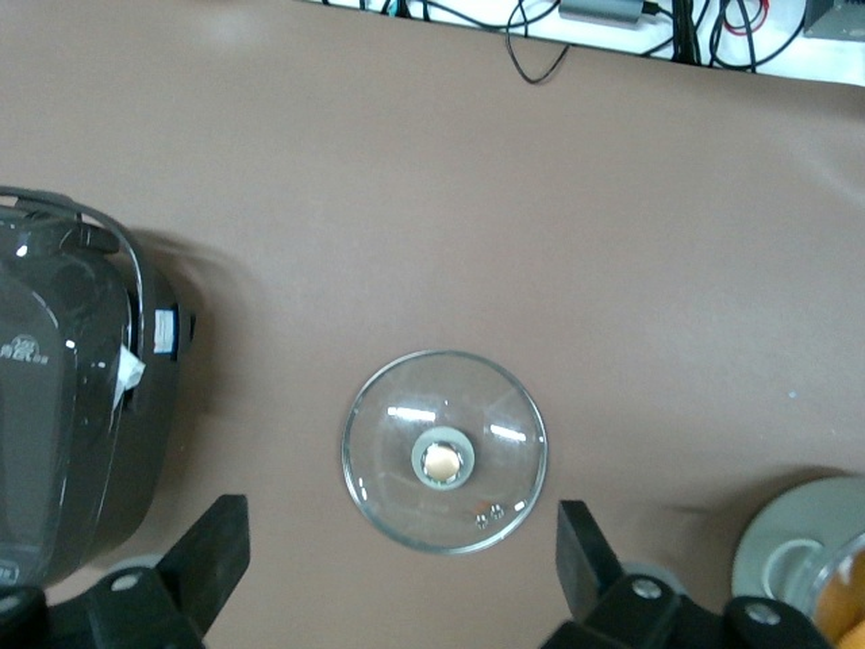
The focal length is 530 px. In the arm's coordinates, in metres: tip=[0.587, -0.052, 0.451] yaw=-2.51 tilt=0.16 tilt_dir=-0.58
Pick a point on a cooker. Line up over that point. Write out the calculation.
Cooker: pixel (66, 407)
Going straight down, the gripper lands at: (451, 405)
Error right in the image ≈ -0.334 m
Error up in the image ≈ 0.015 m
Image right, in the arm's axes = (cos(yaw), sin(yaw)) = (cos(-2.51), sin(-2.51)) = (-0.807, -0.590)
Image up, in the arm's axes = (-sin(yaw), cos(yaw)) = (0.590, -0.807)
Move = error right · image right + error up · image up = -0.334 · (-0.807, -0.590) + 0.015 · (0.590, -0.807) = (0.278, 0.185) m
Goal = tip + move = (0.587, -0.052) + (0.278, 0.185) = (0.865, 0.133) m
Length of the move = √(0.278² + 0.185²) = 0.334 m
Lined up to begin with (within 0.02 m)? 0.334 ≥ 0.02, so no
